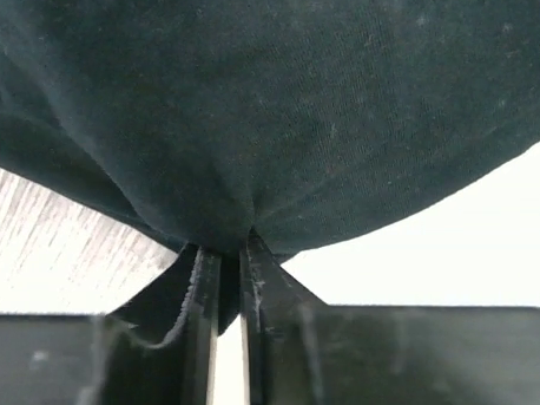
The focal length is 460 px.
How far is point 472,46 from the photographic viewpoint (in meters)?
0.126

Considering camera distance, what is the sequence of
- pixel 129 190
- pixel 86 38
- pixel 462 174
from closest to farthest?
pixel 86 38 → pixel 129 190 → pixel 462 174

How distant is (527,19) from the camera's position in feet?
0.414

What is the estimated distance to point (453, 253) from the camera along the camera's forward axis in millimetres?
168

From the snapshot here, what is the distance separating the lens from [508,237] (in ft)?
0.548

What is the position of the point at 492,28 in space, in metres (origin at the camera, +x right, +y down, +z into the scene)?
(0.060, -0.047, 0.126)

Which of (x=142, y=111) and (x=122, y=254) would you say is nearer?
(x=142, y=111)

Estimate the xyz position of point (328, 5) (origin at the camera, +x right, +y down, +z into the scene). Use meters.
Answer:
(0.014, -0.048, 0.112)

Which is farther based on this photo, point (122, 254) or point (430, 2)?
point (122, 254)

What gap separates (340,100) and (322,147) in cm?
1.4

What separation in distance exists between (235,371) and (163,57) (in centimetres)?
12.6

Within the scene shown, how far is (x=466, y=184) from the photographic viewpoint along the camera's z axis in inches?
5.84

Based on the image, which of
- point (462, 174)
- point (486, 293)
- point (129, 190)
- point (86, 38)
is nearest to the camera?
point (86, 38)

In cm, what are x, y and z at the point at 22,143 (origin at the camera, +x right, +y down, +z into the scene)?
(-7.1, -1.7, 12.7)

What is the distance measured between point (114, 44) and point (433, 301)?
0.141 m

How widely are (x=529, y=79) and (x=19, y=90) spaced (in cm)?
14.1

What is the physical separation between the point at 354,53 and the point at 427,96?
2.5 cm

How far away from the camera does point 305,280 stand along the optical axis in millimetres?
168

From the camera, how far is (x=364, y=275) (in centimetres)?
16.9

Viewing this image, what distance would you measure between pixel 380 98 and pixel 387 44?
0.56 inches

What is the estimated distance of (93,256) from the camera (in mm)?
157

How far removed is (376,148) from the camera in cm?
13.3

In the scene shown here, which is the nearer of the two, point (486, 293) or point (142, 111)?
point (142, 111)
